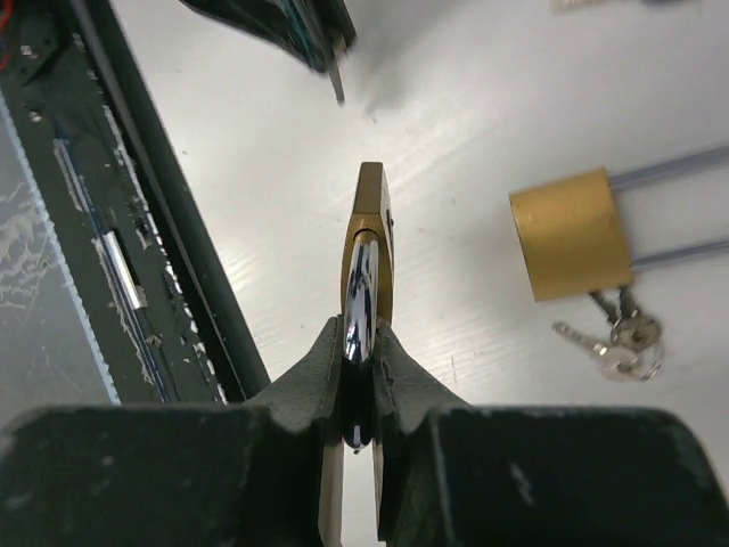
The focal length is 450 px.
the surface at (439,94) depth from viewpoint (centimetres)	24.8
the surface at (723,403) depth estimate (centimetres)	20.7
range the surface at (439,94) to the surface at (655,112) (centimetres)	10.6
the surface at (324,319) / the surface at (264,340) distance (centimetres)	5.2
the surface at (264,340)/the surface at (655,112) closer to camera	surface at (655,112)
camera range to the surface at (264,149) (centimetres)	30.1
